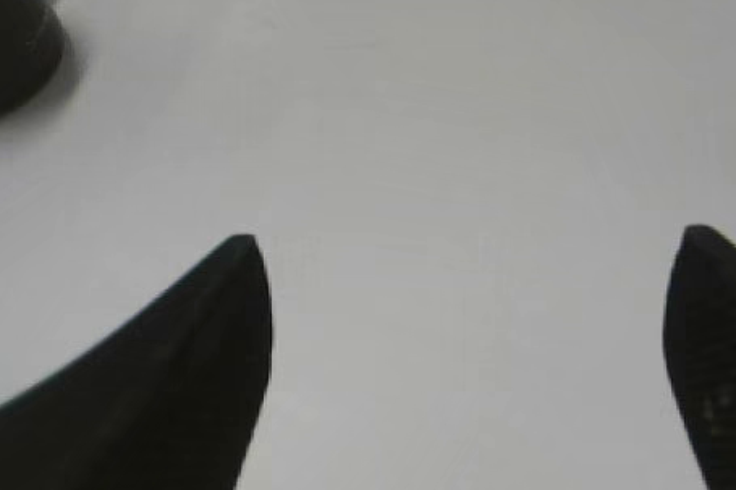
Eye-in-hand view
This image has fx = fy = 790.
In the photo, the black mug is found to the left of the gripper.
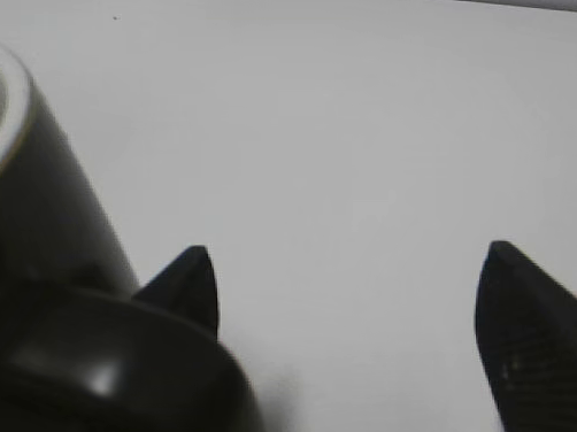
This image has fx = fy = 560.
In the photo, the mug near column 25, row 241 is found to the left of the gripper.
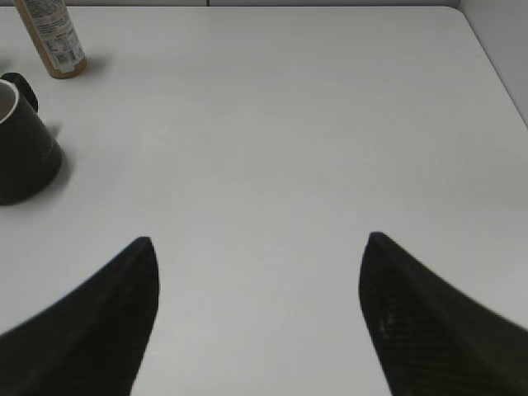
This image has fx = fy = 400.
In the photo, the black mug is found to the left of the gripper.
